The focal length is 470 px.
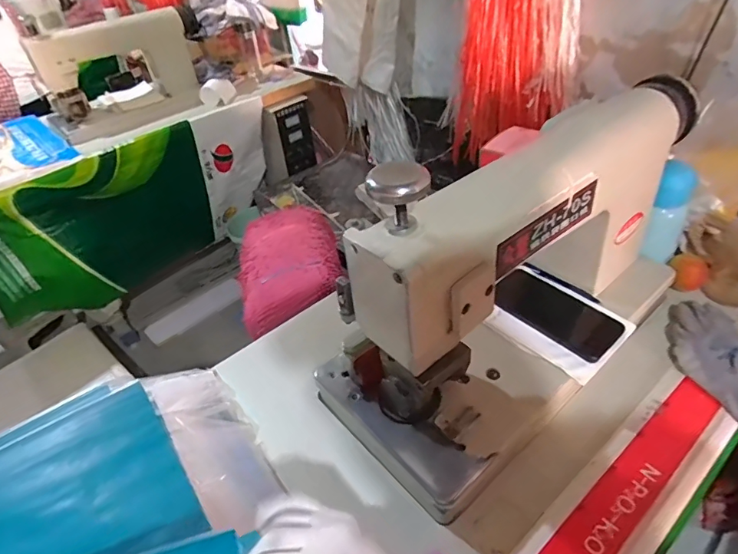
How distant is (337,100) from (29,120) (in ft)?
3.405

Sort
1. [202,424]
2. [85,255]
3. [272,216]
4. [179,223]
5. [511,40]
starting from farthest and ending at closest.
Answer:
[179,223] → [85,255] → [272,216] → [511,40] → [202,424]

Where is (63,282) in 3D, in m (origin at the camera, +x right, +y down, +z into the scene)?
(-0.982, 0.018, 1.511)

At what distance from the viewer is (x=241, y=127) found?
63.36 inches

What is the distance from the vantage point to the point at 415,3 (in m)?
1.357

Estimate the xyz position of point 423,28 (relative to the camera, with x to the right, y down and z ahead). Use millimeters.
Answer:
(157, -725, 1370)

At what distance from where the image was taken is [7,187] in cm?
122.9

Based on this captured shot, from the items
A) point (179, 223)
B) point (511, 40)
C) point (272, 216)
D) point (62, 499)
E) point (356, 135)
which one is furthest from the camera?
point (356, 135)

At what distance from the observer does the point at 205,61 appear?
162.7 cm

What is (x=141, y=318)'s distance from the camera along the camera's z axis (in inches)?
65.71

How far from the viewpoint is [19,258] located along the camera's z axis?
1.374m

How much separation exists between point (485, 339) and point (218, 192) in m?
1.342

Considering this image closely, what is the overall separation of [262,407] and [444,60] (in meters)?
1.150

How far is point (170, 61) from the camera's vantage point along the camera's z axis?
154.8cm

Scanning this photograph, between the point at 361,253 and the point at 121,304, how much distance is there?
157.1cm

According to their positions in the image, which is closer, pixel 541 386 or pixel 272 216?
pixel 541 386

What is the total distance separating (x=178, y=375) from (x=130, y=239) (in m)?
1.110

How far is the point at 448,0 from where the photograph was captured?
1.205 meters

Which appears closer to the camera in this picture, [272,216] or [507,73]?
[507,73]

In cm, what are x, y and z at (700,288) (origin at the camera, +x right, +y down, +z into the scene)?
(48.5, 1.6, 68.9)

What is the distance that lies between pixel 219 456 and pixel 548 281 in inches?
19.17

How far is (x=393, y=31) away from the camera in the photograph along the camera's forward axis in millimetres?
1427

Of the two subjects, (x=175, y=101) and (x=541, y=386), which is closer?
(x=541, y=386)
